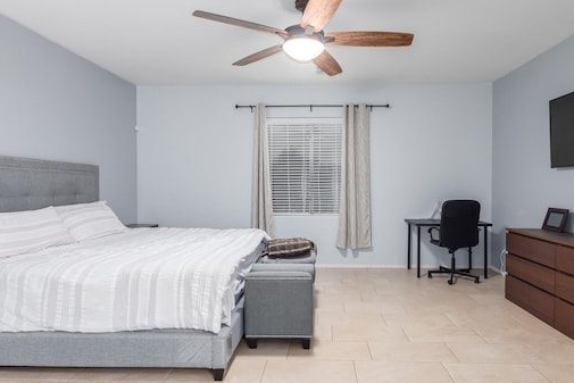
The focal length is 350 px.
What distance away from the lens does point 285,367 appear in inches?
90.0

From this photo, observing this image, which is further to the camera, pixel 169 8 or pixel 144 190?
pixel 144 190

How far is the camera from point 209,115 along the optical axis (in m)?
5.08

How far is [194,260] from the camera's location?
2343mm

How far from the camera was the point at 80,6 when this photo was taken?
2866 mm

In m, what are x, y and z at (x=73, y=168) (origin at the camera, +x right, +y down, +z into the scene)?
(-2.16, -0.23, 3.78)

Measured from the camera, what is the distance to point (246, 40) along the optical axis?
3.41 meters

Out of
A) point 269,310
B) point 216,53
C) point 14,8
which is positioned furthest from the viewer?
point 216,53

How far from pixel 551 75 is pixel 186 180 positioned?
458 cm

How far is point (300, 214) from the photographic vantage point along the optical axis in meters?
5.02

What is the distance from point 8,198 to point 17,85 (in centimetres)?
97

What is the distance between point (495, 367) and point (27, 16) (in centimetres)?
438

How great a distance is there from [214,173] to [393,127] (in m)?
2.60

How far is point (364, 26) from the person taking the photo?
10.0 feet

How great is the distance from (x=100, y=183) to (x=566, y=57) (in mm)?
5133

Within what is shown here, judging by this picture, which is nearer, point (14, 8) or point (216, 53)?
point (14, 8)

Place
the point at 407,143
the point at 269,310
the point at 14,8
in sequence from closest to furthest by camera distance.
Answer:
the point at 269,310 → the point at 14,8 → the point at 407,143

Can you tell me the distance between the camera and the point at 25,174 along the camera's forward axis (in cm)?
318

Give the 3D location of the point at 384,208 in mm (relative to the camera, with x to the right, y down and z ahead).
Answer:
(1377, 237, 4880)

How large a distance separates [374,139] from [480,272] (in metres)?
2.28

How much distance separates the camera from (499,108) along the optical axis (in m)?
4.51

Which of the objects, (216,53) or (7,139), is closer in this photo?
(7,139)

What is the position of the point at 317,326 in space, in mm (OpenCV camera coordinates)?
(260, 1115, 2930)
